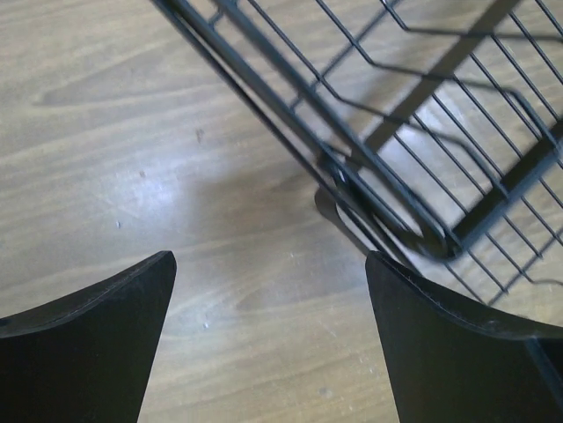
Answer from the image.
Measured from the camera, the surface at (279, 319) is 25.6 centimeters away.
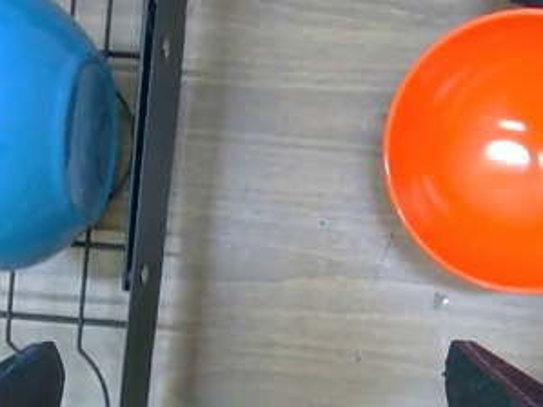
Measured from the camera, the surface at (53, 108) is 26.0 centimeters away.
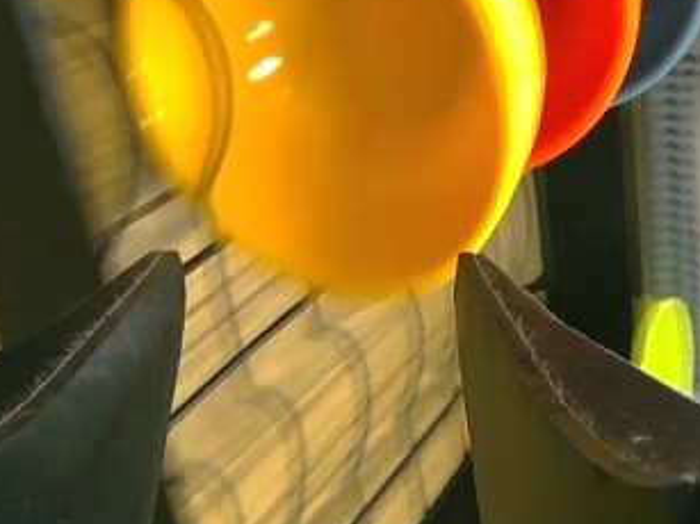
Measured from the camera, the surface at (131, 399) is 11.6 centimeters away.
